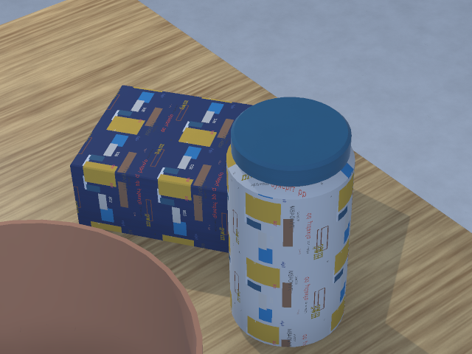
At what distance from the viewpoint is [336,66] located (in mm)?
2204

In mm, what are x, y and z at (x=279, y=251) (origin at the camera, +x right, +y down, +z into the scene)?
(25, 43, 595)

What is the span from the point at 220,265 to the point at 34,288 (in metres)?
0.15

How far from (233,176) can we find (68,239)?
0.10m

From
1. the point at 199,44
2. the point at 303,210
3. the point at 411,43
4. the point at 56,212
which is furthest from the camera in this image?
the point at 411,43

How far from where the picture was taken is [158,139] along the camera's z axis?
731mm

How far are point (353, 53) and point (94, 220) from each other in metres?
1.57

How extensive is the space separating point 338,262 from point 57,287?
0.17 m

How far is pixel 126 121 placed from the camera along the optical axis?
0.75 m

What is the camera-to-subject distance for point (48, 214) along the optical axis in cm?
75.7

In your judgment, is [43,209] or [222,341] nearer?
[222,341]

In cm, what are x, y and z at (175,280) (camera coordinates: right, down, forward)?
(-3.2, 5.5, 54.2)

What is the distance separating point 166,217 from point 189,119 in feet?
0.26

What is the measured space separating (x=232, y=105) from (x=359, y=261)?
15.0cm

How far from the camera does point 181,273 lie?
70.8 cm

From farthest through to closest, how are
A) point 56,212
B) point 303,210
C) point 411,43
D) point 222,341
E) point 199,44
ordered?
1. point 411,43
2. point 199,44
3. point 56,212
4. point 222,341
5. point 303,210

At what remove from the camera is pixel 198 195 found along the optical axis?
695 millimetres

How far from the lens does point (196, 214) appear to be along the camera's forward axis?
27.82 inches

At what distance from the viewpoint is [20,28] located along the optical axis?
37.78 inches

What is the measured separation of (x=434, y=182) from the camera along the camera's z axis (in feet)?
6.24

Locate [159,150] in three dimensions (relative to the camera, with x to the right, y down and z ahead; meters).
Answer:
(-0.054, -0.019, 0.722)

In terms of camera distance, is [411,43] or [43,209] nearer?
[43,209]

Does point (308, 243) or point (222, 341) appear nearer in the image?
point (308, 243)
